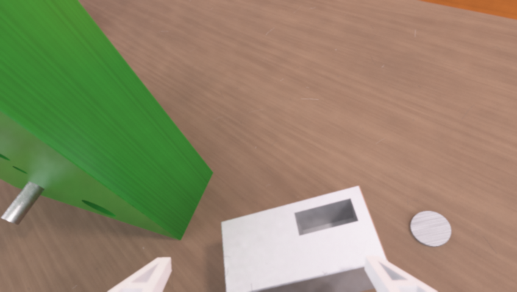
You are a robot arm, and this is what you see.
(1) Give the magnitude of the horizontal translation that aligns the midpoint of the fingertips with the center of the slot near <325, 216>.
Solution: About 31 mm.
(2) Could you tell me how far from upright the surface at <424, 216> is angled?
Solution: About 90°.
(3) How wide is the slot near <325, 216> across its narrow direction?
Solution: About 11 mm.
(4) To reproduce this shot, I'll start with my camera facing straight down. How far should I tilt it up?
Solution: About 39°.
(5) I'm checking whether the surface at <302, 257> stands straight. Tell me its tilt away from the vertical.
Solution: About 90°.
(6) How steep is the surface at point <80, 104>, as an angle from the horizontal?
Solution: About 90°.
